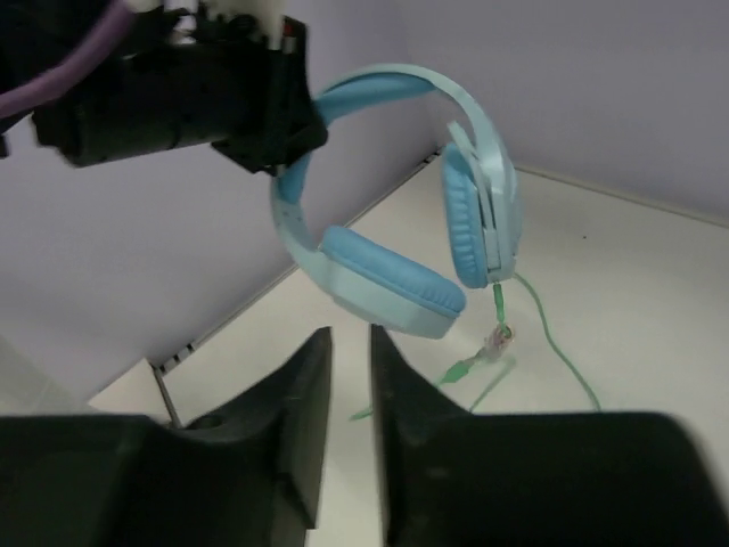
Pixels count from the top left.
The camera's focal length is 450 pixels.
which of the surface at [674, 32] and the surface at [459, 242] does the camera see from farther away
The surface at [674, 32]
which of the surface at [240, 40] and the surface at [71, 186] does the camera see from farther away
The surface at [71, 186]
which of the surface at [598, 242] and the surface at [56, 83] does the camera see from farther away
The surface at [598, 242]
Is the separation between the surface at [524, 24] and the camera under 100 centimeters? (yes/no)
Yes
How much is the distance from the surface at [598, 242] to the surface at [71, 186]?
75.0 centimeters
Estimate the distance that separates the surface at [674, 32] and the surface at [524, 24].
20.1 centimeters
